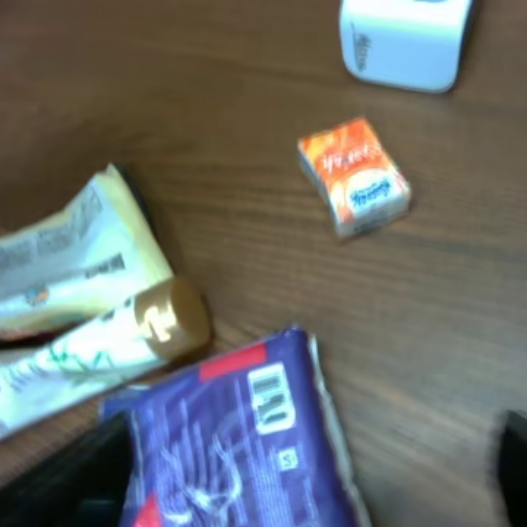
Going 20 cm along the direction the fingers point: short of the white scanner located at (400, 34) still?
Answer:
yes
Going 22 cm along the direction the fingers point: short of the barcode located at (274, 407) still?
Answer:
no
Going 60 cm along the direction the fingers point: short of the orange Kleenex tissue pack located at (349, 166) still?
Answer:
no
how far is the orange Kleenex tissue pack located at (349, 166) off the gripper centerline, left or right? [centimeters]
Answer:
right: 2.2
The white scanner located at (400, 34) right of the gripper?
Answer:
yes
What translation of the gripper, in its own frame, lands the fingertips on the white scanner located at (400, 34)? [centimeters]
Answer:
right: 5.8, up: 7.8, forward: 29.3
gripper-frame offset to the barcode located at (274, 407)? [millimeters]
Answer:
left: 20, down: 95, forward: 114
